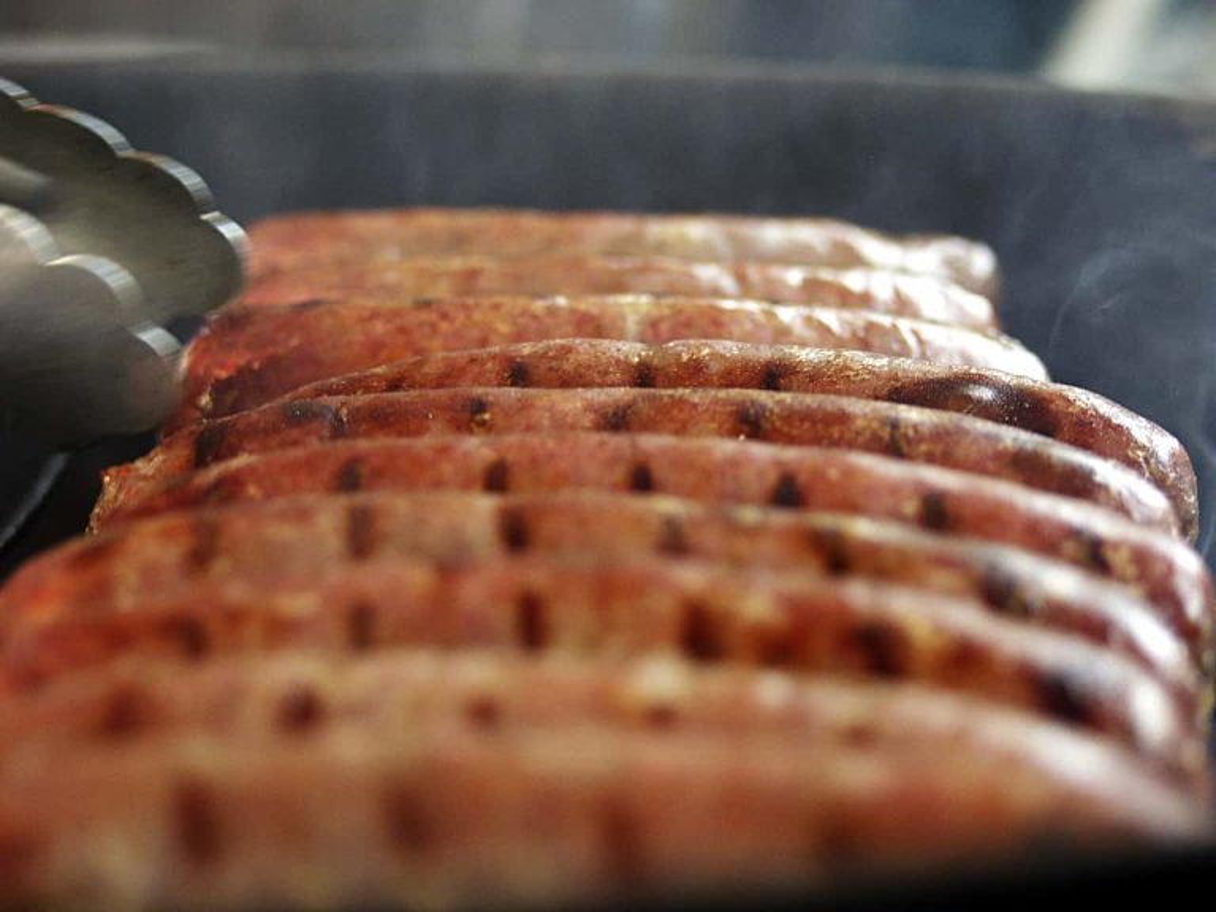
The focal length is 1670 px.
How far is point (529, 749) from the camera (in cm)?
17.2
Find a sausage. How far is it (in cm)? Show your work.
Pixel: (673, 420)
Edges: (111, 475), (1196, 523)
Apparent span = sqrt((1196 - 111)**2 + (523 - 475)**2) = 1086 px
True span ~ 14.8 cm
Depth = focal length * true span / apparent span = 1670 * 14.8 / 1086 = 22.8 cm
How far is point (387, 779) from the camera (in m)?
0.171
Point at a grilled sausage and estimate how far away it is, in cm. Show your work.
Pixel: (711, 482)
Edges: (110, 490), (1194, 553)
Apparent span = sqrt((1194 - 110)**2 + (553 - 490)**2) = 1086 px
True span ~ 13.7 cm
Depth = focal length * true span / apparent span = 1670 * 13.7 / 1086 = 21.1 cm
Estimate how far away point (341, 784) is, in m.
0.171
